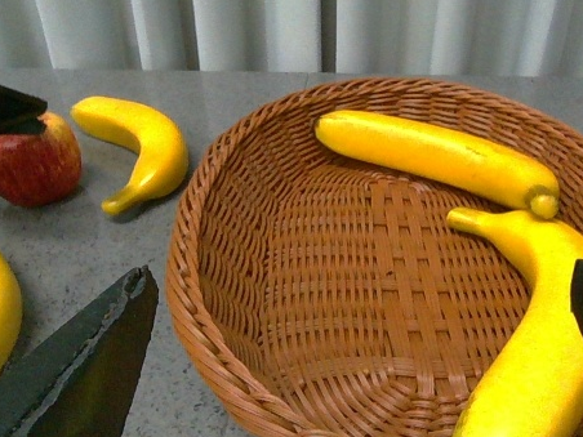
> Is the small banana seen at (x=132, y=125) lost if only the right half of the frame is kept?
Yes
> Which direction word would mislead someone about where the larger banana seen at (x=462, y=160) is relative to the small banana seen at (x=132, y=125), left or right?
Left
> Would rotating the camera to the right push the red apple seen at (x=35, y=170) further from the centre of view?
Yes
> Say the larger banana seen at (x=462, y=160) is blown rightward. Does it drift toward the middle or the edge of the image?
The edge
